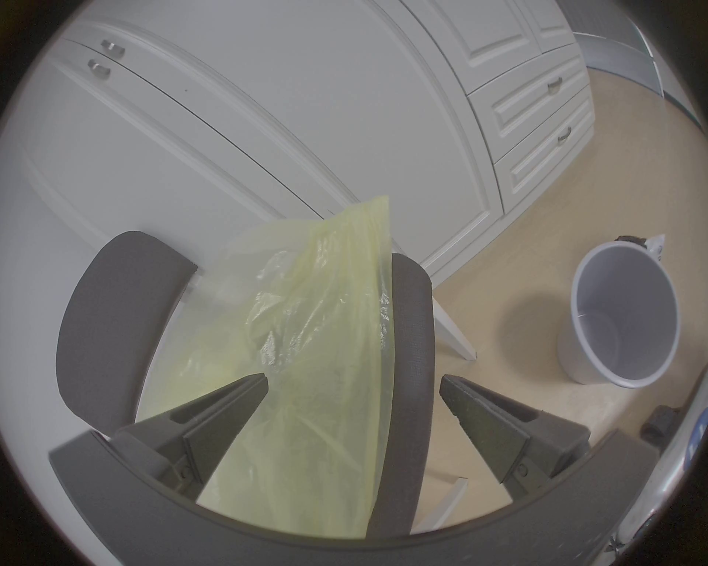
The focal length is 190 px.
- the spot at pixel (467, 188) z distance from camera: 39 cm
- the spot at pixel (475, 158) camera depth: 34 cm
- the spot at pixel (402, 159) distance from viewpoint: 32 cm
- Euclidean the spot at pixel (475, 158)–the spot at pixel (450, 258): 29 cm
- 3D dist the spot at pixel (402, 159) to the spot at pixel (215, 256): 43 cm
- distance from camera to the spot at pixel (215, 256): 35 cm
- lens-to-spot at pixel (450, 258) distance: 54 cm
